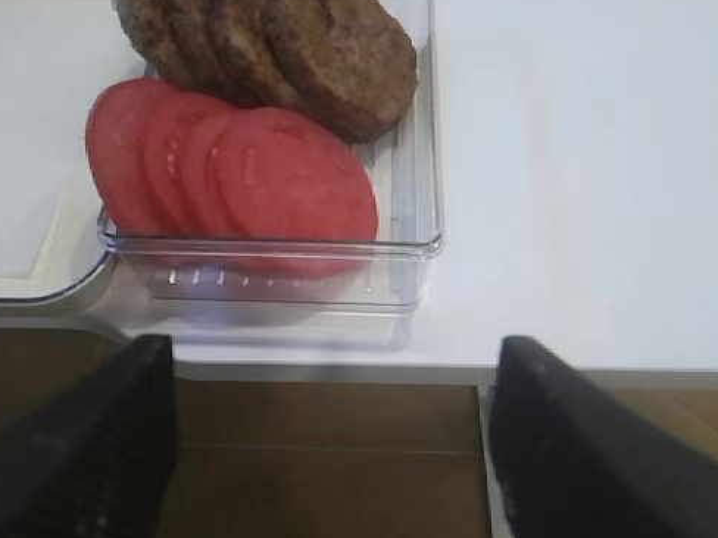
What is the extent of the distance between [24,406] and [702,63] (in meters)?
1.156

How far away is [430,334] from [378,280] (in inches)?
1.31

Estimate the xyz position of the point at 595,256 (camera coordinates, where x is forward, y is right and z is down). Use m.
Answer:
(0.325, 0.105, -0.006)

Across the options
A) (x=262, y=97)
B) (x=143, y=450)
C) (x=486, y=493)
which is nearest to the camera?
(x=143, y=450)

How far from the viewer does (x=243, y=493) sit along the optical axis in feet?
3.701

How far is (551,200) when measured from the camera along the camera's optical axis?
0.343m

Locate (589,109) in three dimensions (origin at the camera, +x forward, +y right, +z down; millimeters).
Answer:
(378, 120, -84)

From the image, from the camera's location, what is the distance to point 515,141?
0.365 m

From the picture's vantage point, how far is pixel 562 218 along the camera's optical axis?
0.337 meters

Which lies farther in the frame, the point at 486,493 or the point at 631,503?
the point at 486,493

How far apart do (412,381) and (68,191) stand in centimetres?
18.7

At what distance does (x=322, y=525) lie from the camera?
3.616 ft

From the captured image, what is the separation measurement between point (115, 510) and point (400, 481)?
1090mm

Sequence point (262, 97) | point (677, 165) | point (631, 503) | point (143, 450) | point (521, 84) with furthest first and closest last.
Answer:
point (521, 84)
point (677, 165)
point (262, 97)
point (143, 450)
point (631, 503)

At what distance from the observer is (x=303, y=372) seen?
0.300 m

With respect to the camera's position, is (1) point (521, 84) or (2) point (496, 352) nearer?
(2) point (496, 352)

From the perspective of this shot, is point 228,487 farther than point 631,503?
Yes

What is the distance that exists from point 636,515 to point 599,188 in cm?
29.7

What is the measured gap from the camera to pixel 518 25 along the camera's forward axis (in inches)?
16.37

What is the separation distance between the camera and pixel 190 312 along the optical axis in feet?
1.007

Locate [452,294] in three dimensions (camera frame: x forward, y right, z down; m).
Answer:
(0.314, 0.040, 0.011)

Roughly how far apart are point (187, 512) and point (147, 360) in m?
1.097

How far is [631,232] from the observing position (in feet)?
1.091
